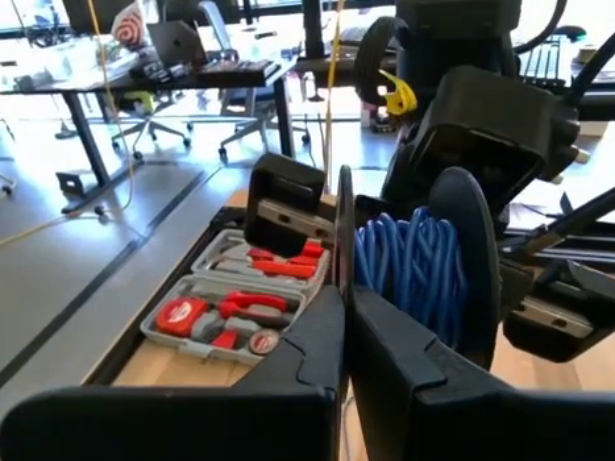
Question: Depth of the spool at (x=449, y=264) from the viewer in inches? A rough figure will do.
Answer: 5 in

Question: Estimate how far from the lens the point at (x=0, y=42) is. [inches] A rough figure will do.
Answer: 135 in

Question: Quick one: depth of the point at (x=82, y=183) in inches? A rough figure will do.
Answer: 117 in

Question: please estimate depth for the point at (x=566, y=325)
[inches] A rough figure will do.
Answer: 8 in

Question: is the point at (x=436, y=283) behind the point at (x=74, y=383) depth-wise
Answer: nope

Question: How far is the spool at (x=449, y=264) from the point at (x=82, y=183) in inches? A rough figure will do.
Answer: 131 in

